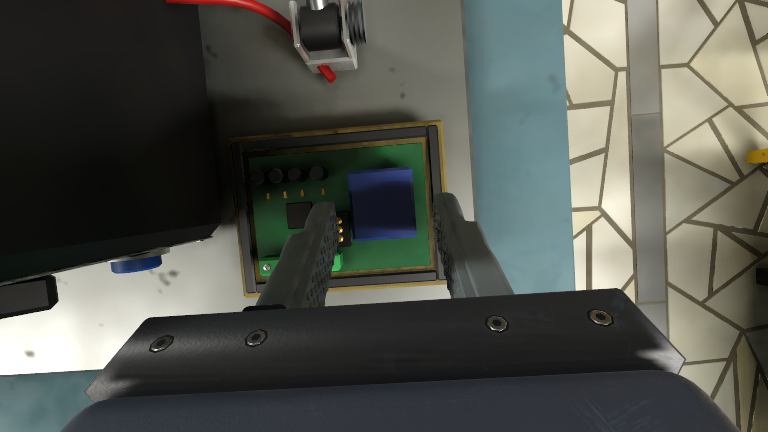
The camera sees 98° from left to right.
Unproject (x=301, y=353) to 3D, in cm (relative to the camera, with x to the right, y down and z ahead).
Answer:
(-1.6, 2.7, 6.6)

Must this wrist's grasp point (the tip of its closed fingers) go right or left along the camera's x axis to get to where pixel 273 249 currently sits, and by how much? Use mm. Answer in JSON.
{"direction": "left", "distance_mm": 65}

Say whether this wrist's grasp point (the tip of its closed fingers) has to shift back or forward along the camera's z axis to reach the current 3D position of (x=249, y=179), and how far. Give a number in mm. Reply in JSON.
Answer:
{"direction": "forward", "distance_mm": 30}

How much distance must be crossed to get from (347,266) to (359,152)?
6.6cm

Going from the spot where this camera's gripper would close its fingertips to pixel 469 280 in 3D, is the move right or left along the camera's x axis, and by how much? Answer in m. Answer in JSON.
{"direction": "right", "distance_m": 0.025}

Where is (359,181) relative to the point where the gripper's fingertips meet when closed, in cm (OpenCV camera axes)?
(-1.2, -1.7, 0.0)

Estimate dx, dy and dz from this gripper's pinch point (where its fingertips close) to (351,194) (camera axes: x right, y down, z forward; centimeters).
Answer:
(-1.6, -1.0, 0.1)

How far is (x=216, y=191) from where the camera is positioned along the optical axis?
211 millimetres

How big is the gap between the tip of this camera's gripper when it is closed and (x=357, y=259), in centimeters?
4.1

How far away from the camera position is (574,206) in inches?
41.93

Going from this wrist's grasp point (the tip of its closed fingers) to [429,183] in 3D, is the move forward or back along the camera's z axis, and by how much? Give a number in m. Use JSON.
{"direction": "forward", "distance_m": 0.027}

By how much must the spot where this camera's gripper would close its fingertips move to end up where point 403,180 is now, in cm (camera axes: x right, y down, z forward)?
(0.9, -1.7, -0.1)

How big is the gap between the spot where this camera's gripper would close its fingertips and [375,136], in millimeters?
50

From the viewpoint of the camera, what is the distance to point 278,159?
191mm

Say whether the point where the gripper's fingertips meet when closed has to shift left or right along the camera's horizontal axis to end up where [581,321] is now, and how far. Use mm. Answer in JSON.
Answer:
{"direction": "right", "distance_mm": 39}

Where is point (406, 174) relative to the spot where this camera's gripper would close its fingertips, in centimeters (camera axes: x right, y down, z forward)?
(1.1, -2.0, -0.1)

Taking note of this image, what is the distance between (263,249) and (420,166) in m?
0.102

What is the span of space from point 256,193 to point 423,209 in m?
0.096

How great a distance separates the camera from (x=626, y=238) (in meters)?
1.066

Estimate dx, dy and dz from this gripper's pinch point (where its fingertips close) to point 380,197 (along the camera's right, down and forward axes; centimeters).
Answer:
(-0.2, -0.9, 0.0)
